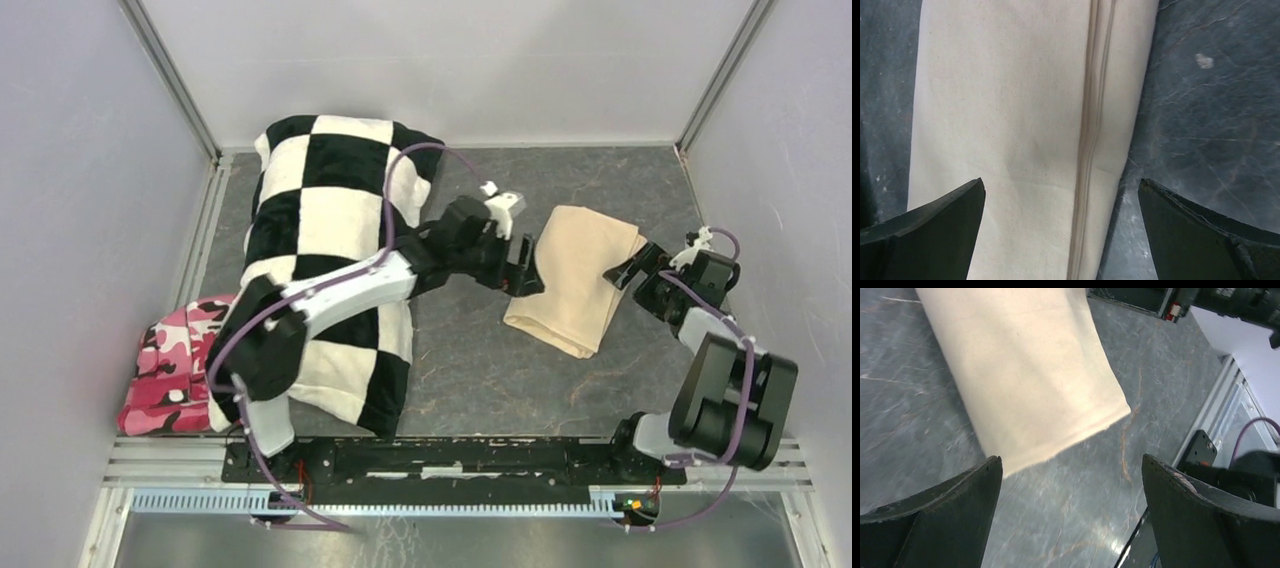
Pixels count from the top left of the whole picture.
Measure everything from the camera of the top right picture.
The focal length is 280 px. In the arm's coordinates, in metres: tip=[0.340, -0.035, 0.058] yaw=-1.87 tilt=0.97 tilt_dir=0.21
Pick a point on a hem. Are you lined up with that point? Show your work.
Hem: pixel (1063, 190)
Where the gripper would land if lowered vertically: (1084, 177)
Gap right in the picture: about -0.013 m
Gap up in the picture: about -0.009 m
Picture right, in the arm's axes = (cos(yaw), sin(yaw)) = (cos(-1.87), sin(-1.87)) = (-0.295, -0.956)
Picture up, in the arm's axes = (-sin(yaw), cos(yaw)) = (0.956, -0.295)
Move = gap right * picture right + gap up * picture up = -0.013 * (-0.295, -0.956) + (-0.009) * (0.956, -0.295) = (-0.005, 0.015) m
Goal = tip + move = (0.340, -0.035) + (-0.005, 0.015) = (0.335, -0.020) m
Distance to move = sqrt((-0.005)^2 + 0.015^2) = 0.016 m
Lined up (within 0.02 m)? 0.016 < 0.02, so yes
